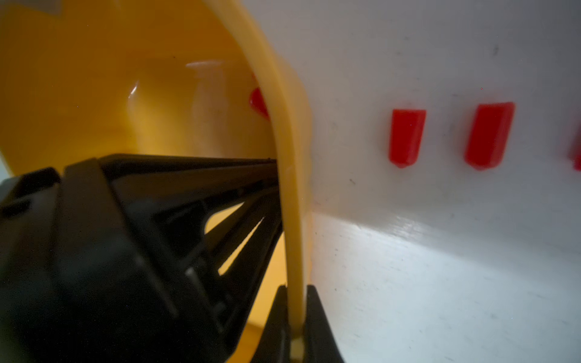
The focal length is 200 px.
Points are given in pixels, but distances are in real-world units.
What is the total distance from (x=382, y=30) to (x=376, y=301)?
5.50 inches

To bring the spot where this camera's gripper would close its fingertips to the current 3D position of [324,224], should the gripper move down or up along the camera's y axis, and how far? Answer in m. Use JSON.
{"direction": "up", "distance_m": 0.026}

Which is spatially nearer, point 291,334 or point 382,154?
point 291,334

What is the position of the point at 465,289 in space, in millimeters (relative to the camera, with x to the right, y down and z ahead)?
(93, 54, 108)

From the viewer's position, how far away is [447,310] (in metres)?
0.115

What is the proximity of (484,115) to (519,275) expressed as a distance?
0.246ft

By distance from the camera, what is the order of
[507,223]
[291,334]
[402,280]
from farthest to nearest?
1. [402,280]
2. [507,223]
3. [291,334]

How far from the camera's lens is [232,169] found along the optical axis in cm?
7.9

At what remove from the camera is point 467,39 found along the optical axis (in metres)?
0.076

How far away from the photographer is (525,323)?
10.2cm

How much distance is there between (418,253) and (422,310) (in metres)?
0.038

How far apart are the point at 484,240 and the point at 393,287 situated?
0.052 metres

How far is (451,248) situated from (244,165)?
0.360ft

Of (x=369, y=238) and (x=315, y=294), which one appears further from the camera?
(x=369, y=238)

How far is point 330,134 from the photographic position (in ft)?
0.350

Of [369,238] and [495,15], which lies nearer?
[495,15]

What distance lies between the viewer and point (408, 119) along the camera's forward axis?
8.8 centimetres

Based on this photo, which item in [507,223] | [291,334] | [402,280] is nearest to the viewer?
[291,334]

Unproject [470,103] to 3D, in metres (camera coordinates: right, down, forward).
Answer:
(0.073, -0.029, 0.082)

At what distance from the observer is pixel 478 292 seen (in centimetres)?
10.6

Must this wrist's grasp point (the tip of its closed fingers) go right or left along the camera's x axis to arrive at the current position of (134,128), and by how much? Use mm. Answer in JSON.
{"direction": "left", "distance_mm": 112}

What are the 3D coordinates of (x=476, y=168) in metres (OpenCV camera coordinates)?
(0.081, -0.005, 0.088)

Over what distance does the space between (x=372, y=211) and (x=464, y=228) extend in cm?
4.2

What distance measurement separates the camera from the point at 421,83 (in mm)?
86

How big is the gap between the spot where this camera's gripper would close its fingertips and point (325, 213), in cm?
4.8

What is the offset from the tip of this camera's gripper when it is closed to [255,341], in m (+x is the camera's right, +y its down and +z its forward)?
(-0.029, 0.076, 0.076)

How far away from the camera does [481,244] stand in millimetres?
97
